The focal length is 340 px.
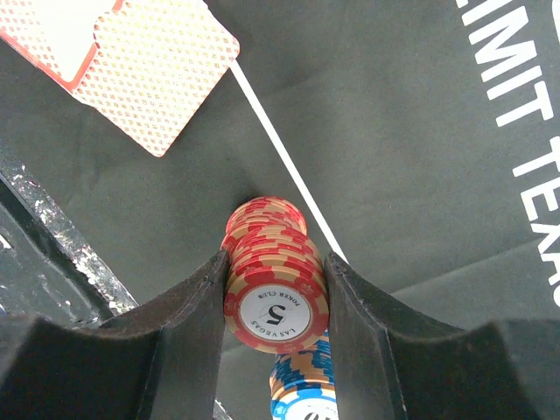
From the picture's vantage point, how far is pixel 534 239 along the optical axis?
6.92 inches

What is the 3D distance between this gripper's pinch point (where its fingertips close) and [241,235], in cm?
1.8

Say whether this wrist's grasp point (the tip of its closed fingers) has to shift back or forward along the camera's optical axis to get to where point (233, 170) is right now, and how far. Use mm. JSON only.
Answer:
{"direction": "forward", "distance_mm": 29}

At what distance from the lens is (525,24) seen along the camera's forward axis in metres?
0.139

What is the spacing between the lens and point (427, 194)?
17.3 centimetres

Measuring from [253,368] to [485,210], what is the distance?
17.4 centimetres

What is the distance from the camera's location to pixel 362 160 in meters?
0.169

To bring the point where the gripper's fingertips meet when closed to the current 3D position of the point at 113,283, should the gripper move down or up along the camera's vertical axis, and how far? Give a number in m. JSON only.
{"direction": "down", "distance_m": 0.027}

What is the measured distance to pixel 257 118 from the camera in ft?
0.545

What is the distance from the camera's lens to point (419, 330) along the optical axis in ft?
0.218

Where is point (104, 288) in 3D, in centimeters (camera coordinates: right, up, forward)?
(-11.8, -5.0, 22.8)

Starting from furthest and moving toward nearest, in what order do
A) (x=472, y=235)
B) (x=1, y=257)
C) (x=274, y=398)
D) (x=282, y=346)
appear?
1. (x=1, y=257)
2. (x=472, y=235)
3. (x=274, y=398)
4. (x=282, y=346)

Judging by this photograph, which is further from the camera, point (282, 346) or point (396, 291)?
point (396, 291)

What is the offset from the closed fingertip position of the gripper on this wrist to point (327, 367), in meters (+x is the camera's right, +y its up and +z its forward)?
(0.023, -0.049, 0.004)

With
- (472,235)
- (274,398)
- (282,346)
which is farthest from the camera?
(472,235)

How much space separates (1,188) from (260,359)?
0.195 m

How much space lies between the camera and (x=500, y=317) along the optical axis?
0.646 ft

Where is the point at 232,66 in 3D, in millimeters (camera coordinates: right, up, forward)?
(-22, 68, 157)

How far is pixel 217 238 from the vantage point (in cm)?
19.5

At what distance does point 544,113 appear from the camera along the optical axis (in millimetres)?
152

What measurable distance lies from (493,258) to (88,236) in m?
0.230

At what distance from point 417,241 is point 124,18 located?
0.562 feet

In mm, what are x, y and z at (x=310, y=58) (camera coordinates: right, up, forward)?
(13, 70, 153)

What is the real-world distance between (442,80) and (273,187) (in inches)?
3.65

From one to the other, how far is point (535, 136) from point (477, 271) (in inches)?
2.94

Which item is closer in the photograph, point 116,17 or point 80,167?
point 116,17

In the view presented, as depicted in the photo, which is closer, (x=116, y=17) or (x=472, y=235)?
(x=116, y=17)
